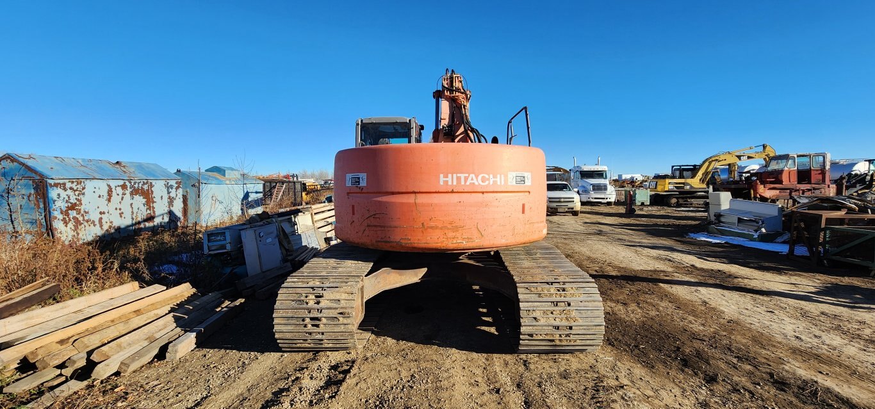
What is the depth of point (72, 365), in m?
3.193
